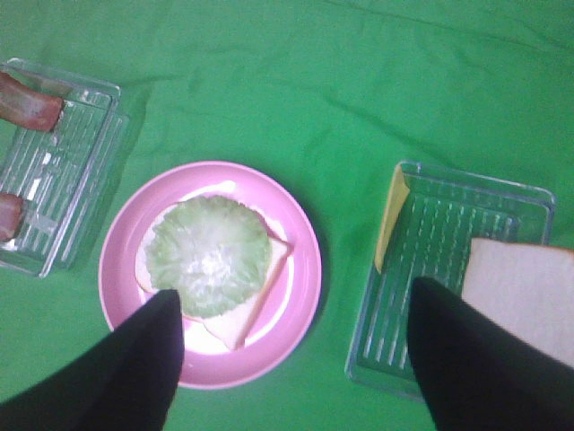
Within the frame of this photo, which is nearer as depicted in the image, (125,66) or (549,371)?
(549,371)

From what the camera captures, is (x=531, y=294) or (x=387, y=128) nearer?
(x=531, y=294)

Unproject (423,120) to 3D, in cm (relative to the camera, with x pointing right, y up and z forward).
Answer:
(13.9, 7.9, 45.5)

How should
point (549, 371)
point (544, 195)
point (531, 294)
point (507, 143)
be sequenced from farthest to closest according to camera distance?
point (507, 143) → point (544, 195) → point (531, 294) → point (549, 371)

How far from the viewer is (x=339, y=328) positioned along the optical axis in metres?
0.424

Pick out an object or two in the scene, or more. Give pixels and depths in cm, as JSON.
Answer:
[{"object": "plate", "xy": [300, 270], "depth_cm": 42.8}]

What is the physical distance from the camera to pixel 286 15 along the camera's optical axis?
49.0 cm

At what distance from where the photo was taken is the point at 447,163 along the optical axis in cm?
44.3

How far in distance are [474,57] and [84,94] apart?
0.414 meters

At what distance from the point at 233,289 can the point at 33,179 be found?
0.822 feet

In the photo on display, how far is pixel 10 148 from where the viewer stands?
487 millimetres

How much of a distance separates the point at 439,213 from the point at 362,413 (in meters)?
0.198

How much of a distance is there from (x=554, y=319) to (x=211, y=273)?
10.98 inches

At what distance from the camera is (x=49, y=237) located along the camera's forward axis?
464 mm

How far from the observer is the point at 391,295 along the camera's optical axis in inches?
16.69

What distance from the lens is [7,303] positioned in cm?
45.8

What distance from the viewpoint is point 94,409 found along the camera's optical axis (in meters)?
0.068

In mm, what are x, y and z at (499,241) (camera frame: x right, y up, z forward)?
(183, -37, 389)
